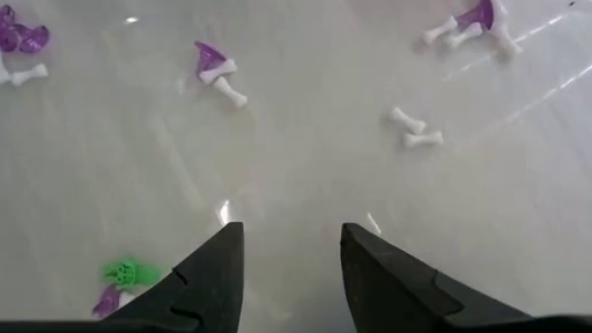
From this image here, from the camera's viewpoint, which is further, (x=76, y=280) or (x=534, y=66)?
(x=534, y=66)

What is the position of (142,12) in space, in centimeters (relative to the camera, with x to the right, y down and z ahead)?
(-10.8, -10.9, 26.1)

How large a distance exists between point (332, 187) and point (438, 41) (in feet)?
0.40

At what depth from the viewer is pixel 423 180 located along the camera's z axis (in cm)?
24.8

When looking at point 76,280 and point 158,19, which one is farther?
point 158,19

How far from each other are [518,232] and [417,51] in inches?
5.22

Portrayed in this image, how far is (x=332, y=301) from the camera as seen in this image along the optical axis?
0.23 m

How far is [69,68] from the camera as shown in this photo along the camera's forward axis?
253 mm

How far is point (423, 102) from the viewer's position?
0.26m

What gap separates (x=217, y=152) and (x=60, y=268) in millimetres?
129

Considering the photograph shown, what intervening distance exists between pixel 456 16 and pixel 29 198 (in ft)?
1.02

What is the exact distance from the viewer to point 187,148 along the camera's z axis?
247 mm

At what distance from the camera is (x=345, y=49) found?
10.22 inches

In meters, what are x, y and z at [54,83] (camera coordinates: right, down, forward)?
(-0.169, -0.058, 0.252)

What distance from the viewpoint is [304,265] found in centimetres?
23.8

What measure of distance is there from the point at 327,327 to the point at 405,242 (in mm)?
72

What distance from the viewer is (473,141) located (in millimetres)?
252

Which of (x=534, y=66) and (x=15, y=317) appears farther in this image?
(x=534, y=66)

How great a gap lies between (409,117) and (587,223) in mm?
127

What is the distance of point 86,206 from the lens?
0.786ft

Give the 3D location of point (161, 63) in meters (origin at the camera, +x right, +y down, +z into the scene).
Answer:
(-0.093, -0.071, 0.255)
